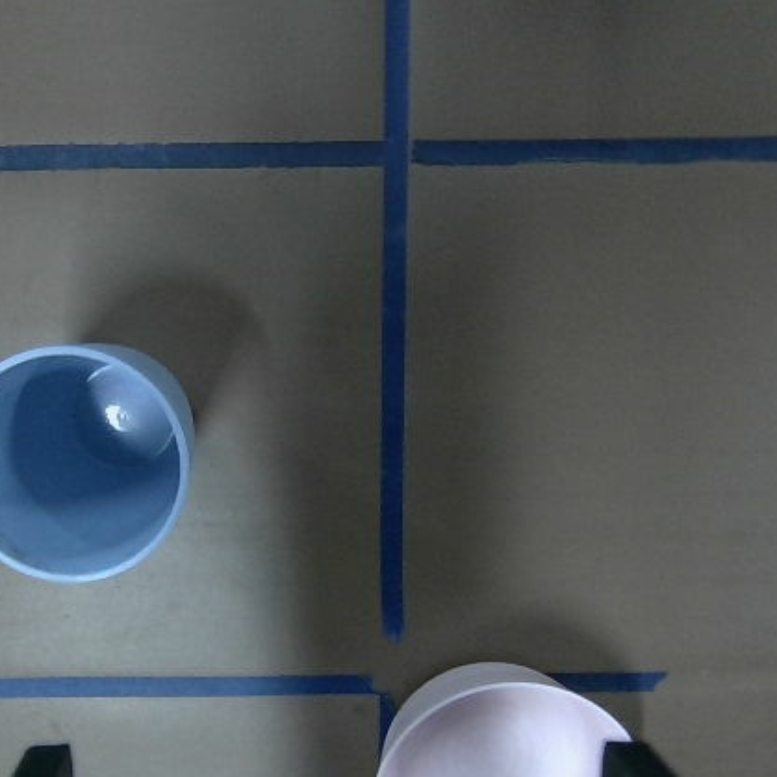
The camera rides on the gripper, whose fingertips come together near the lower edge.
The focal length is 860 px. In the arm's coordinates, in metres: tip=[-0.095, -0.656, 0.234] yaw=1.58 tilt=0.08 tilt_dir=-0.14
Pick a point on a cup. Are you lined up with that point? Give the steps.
Cup: at (73, 436)
Where the gripper would land: (307, 477)
Error right in the picture ≈ -0.104 m
Error up in the picture ≈ 0.021 m
Picture right, in the arm's axes = (cos(yaw), sin(yaw)) = (cos(1.58), sin(1.58)) = (-0.009, 1.000)
Picture up, in the arm's axes = (-sin(yaw), cos(yaw)) = (-1.000, -0.009)
Move = error right × picture right + error up × picture up = -0.104 × (-0.009, 1.000) + 0.021 × (-1.000, -0.009) = (-0.020, -0.104) m
Target = tip + move = (-0.095, -0.656) + (-0.020, -0.104) = (-0.115, -0.760) m
Distance to move = √((-0.020)² + (-0.104)²) = 0.106 m
Lined up (within 0.02 m)? 0.106 ≥ 0.02, so no
